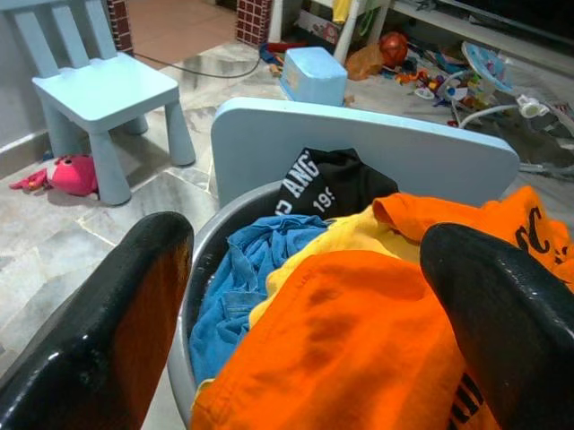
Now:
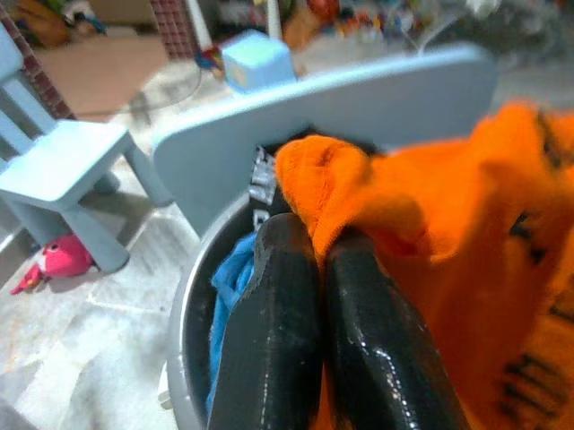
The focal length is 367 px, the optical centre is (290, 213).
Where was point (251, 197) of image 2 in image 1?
[283, 186]
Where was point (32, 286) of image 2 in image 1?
[32, 188]
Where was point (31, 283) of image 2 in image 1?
[32, 185]
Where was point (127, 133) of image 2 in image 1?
[177, 88]
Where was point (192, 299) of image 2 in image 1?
[206, 248]
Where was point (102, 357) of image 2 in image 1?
[70, 278]
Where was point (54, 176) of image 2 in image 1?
[96, 99]
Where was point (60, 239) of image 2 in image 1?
[75, 157]
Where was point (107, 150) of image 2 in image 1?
[153, 95]
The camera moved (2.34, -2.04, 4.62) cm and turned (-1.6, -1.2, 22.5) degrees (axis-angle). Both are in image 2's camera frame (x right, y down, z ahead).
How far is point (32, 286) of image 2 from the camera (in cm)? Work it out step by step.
In image 1: (32, 188)
Lens distortion: small
Without the rotation = (32, 188) rotated by (1.6, 1.2, -22.5) degrees = (51, 276)
Shift in x = 51 − 32 = 19 px
Pixels from centre = 51 − 290 = -239 px
Depth = (focal length × move right − pixels from centre × move ahead) ÷ shift = (367 × 2.34 − (-239) × 4.62) ÷ 19 = (858.78 − (-1104.18)) ÷ 19 = 1962.96 ÷ 19 = 103.3 cm
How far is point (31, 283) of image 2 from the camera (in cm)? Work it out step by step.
In image 1: (32, 185)
Lens distortion: small
Without the rotation = (32, 185) rotated by (1.6, 1.2, -22.5) degrees = (50, 273)
Shift in x = 50 − 31 = 19 px
Pixels from centre = 50 − 290 = -240 px
Depth = (focal length × move right − pixels from centre × move ahead) ÷ shift = (367 × 2.34 − (-240) × 4.62) ÷ 19 = (858.78 − (-1108.8)) ÷ 19 = 1967.58 ÷ 19 = 103.6 cm
